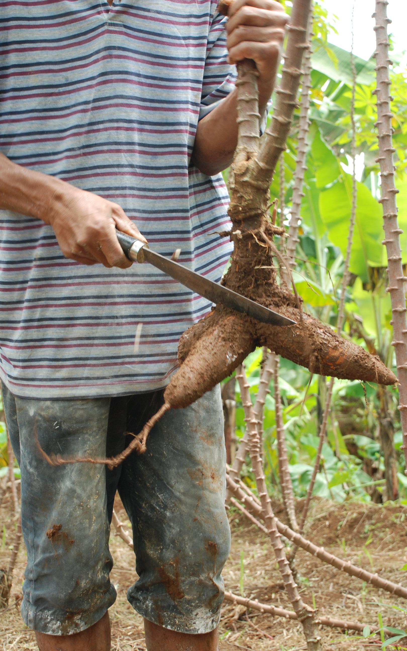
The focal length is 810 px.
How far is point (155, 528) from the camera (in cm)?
140.9
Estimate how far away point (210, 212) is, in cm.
146.5
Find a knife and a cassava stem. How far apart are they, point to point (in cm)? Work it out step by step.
Knife: pixel (198, 281), depth ≈ 126.4 cm
Cassava stem: pixel (342, 297), depth ≈ 196.4 cm
Offset across the image ≈ 34.7 cm
Depth offset = 196.4 - 126.4 = 70.0 cm
Total distance = √(offset across the image² + depth offset²) = √(34.7² + 70.0²) = 78.1 cm
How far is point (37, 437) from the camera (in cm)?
133.8
